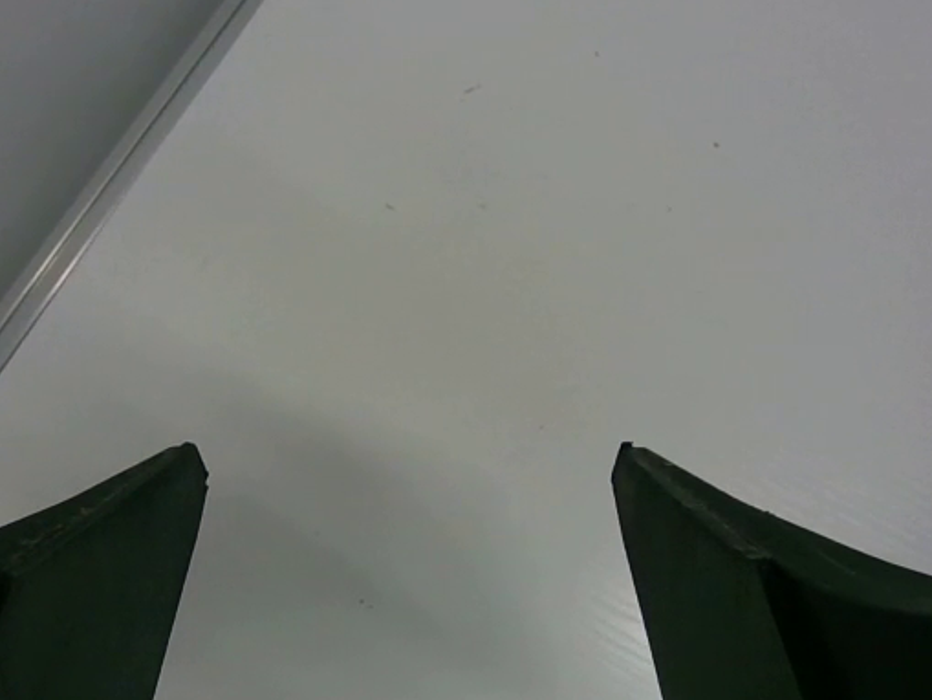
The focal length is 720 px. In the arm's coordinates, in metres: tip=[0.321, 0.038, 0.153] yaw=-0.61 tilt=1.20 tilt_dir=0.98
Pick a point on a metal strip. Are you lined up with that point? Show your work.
Metal strip: pixel (66, 246)
Going straight down, the gripper lands at: (442, 539)
Offset right in the picture ≈ -0.185 m
Offset up in the picture ≈ 0.145 m
Picture right, in the arm's axes = (cos(yaw), sin(yaw)) = (cos(-0.61), sin(-0.61)) = (0.820, -0.573)
Picture up, in the arm's axes = (-sin(yaw), cos(yaw)) = (0.573, 0.820)
Move = offset right * picture right + offset up * picture up = -0.185 * (0.820, -0.573) + 0.145 * (0.573, 0.820) = (-0.069, 0.225) m
Target = tip + move = (0.321, 0.038) + (-0.069, 0.225) = (0.252, 0.263) m
Length of the move = sqrt((-0.069)^2 + 0.225^2) = 0.235 m
Lined up (within 0.02 m)? 0.235 >= 0.02, so no
